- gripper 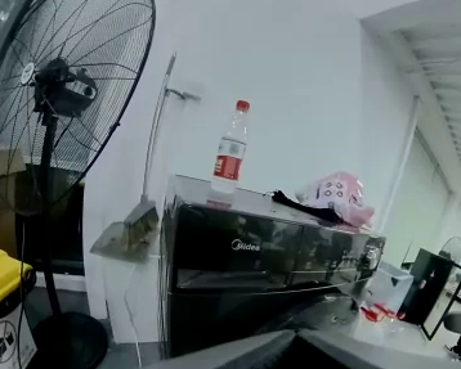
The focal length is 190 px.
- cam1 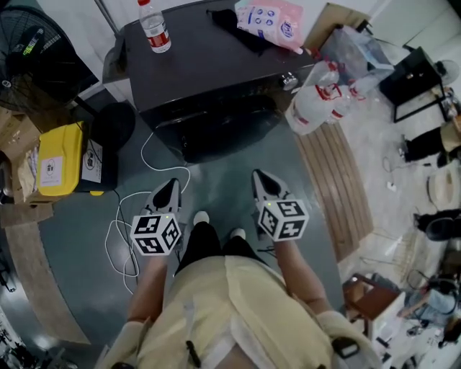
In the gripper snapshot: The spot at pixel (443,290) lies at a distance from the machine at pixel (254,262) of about 113 inches.
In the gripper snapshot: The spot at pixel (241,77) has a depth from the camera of 40 inches.
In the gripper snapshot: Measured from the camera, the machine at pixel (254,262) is 12 inches away.
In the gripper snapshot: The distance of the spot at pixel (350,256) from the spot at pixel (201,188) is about 15 inches.
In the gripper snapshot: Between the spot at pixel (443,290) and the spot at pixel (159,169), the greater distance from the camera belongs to the spot at pixel (443,290).
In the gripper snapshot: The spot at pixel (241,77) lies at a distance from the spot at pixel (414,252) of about 157 inches.
